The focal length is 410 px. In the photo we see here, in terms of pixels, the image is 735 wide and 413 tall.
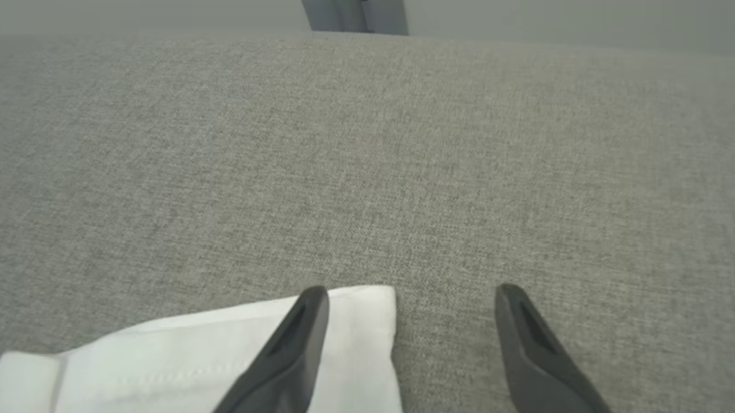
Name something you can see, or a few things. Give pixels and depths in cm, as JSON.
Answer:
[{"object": "white sleeve", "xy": [123, 370], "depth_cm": 11.2}]

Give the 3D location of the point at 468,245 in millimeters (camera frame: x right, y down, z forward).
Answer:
(30, 12, 122)

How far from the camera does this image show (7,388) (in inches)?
4.50

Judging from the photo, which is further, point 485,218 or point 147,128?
point 147,128

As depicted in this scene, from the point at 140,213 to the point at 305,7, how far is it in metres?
0.414

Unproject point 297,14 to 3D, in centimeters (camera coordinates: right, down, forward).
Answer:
(-8.0, -22.0, 52.1)

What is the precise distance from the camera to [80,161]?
0.590 feet

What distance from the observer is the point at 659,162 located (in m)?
0.129

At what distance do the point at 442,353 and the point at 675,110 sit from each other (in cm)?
12.3

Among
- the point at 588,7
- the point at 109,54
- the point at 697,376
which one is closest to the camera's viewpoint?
the point at 697,376

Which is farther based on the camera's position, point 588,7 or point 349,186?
point 588,7

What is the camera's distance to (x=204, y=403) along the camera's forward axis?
0.104 meters

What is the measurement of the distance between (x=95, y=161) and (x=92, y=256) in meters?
0.049

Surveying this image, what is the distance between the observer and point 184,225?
147 mm

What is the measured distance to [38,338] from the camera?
0.131 m

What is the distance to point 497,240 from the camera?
0.397 feet

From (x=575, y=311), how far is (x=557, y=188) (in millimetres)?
42

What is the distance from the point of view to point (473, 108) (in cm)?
16.1
